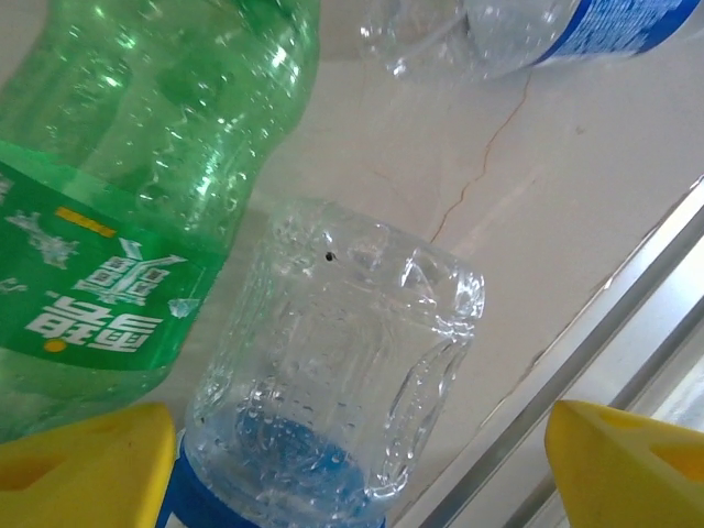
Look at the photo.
Of pixel <18, 259> and pixel <662, 417>, the shallower in depth is pixel <18, 259>.
Judging by eye, pixel <628, 415> is 81 millimeters from the camera.
For pixel <685, 306> versus the green bottle located at <133, 187>, the deeper object is pixel <685, 306>.
In camera coordinates, pixel <146, 178> has a depth of 91 millimeters.
Pixel <188, 208> is at a depth of 98 millimeters.
Pixel <152, 231> is at a depth of 90 millimeters.
The Euclidean distance from the green bottle located at <133, 187> to pixel <152, 231> measures 10 millimeters.
